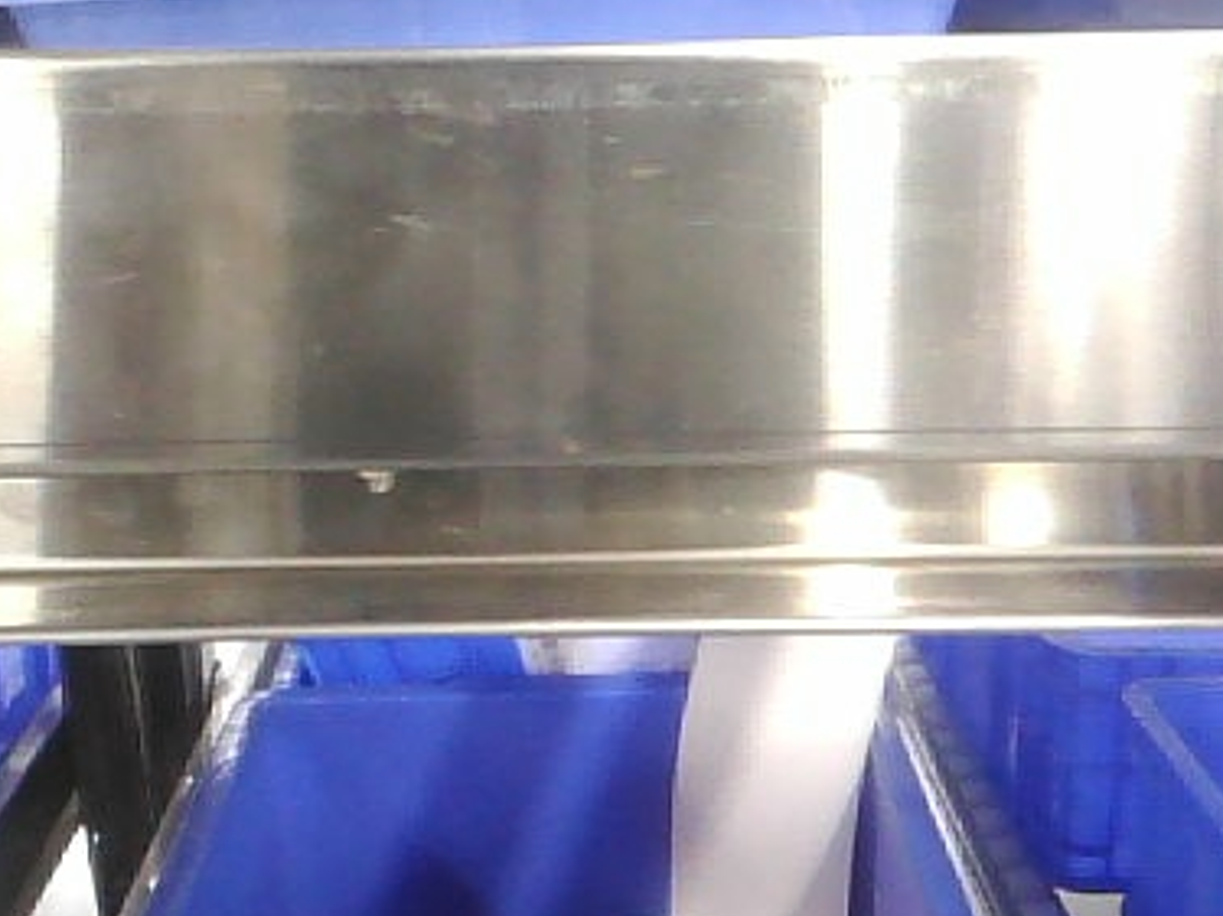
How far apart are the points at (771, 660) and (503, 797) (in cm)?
16.9
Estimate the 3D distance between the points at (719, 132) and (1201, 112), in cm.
7.6
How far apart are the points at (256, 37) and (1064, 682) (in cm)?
67.0
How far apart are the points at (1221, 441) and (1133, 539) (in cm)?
4.0
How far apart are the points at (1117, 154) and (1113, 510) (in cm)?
7.7
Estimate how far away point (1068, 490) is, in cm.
30.0
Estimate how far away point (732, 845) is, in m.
0.865
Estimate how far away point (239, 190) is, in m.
0.255
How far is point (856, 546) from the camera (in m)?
0.301
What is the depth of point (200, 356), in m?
0.261
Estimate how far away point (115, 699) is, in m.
1.240
